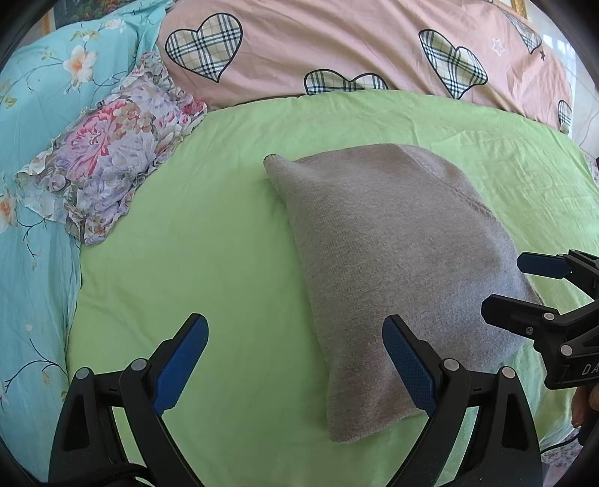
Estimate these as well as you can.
Find the small floral frilled cloth. Give the pixel, then the depth in centimeters. Write "null" for anything that's not in the picture.
109,165, 29.5cm
Give the pixel coordinates of a grey-brown knitted garment. Write "null" for anything that's not in the picture.
389,262
How much is the distance from pixel 173,285 to the green sheet at 210,262 (centimeters)? Number only. Write "null" for anything that's not in the picture.
5.2
